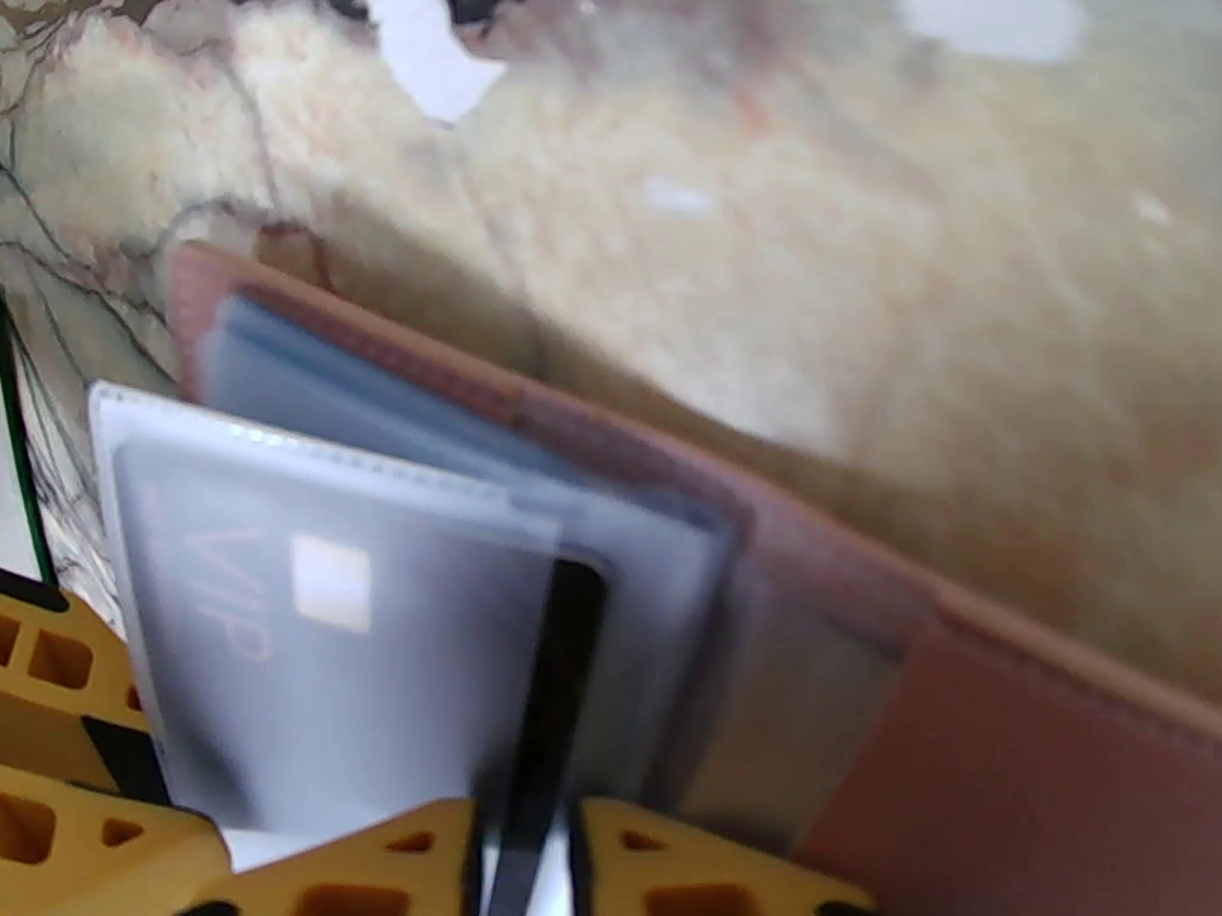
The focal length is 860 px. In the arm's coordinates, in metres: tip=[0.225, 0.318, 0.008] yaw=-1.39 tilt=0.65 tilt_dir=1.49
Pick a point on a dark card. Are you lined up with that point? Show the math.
Dark card: pixel (561, 677)
Going straight down, the gripper lands at: (553, 764)
Gap right in the image: about 0.003 m
Gap up in the image: about 0.018 m
Image right, in the arm's axes = (cos(yaw), sin(yaw)) = (cos(-1.39), sin(-1.39)) = (0.180, -0.984)
Image up, in the arm's axes = (-sin(yaw), cos(yaw)) = (0.984, 0.180)
Move = gap right * image right + gap up * image up = 0.003 * (0.180, -0.984) + 0.018 * (0.984, 0.180) = (0.018, 0.000) m
Goal = tip + move = (0.225, 0.318) + (0.018, 0.000) = (0.243, 0.318) m
Length of the move = sqrt(0.018^2 + 0.000^2) = 0.018 m
Lined up (within 0.02 m)? 0.018 < 0.02, so yes
